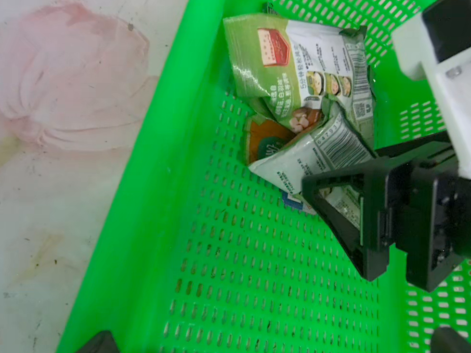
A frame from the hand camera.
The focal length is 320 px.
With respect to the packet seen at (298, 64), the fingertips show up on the left side of the frame.
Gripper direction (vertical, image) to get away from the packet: down.
